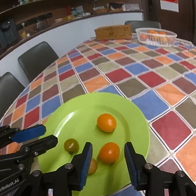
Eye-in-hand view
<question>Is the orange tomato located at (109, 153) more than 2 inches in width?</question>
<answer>No.</answer>
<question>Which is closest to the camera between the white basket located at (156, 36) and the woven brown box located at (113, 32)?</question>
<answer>white basket</answer>
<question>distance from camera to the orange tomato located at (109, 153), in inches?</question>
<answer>6.2</answer>
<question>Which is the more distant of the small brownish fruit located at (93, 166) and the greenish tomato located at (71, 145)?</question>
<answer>greenish tomato</answer>
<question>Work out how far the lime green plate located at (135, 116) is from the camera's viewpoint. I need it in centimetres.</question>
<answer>20.5</answer>
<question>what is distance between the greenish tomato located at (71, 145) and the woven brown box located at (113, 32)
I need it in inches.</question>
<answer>29.7</answer>
